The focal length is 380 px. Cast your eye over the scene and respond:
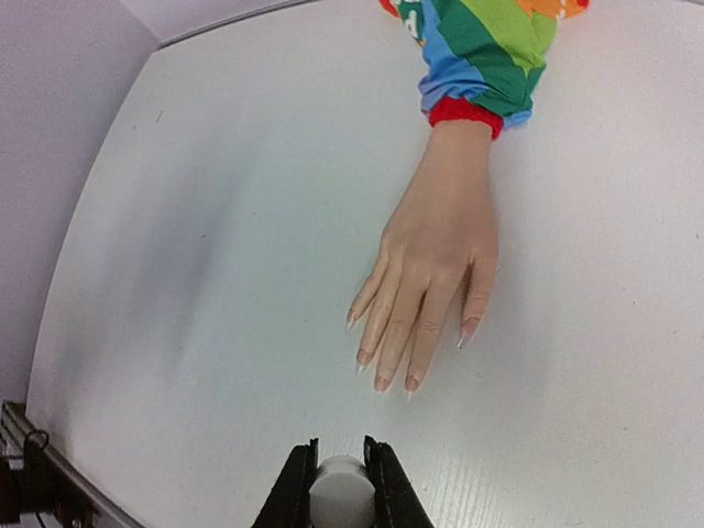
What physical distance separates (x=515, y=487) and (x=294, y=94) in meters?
0.431

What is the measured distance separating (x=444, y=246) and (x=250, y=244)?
0.187m

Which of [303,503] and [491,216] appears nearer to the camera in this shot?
[303,503]

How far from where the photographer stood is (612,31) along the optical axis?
282mm

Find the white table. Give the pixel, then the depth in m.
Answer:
[209, 220], 0.383 m

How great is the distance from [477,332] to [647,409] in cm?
14.3

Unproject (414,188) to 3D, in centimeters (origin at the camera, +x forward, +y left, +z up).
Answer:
(27.4, -5.2, 5.7)

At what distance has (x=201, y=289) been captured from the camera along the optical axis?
0.358m

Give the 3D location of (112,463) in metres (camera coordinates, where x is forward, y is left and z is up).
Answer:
(0.339, 0.266, -0.228)

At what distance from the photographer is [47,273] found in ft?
1.631

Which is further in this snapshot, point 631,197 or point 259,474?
point 259,474

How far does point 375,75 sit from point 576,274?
0.277m

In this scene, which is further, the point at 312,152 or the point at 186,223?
the point at 186,223

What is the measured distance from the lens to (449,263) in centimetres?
24.9

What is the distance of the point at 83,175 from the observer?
0.542 m

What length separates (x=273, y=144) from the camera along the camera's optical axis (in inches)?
15.10

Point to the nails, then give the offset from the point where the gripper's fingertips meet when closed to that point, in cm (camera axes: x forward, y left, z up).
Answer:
(381, 384), offset (16.2, -2.4, -3.2)

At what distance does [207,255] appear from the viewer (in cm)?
36.8

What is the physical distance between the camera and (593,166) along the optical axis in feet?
0.843

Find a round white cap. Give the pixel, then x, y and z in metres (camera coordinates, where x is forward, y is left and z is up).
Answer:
(338, 484), at (0.071, 0.001, -0.046)
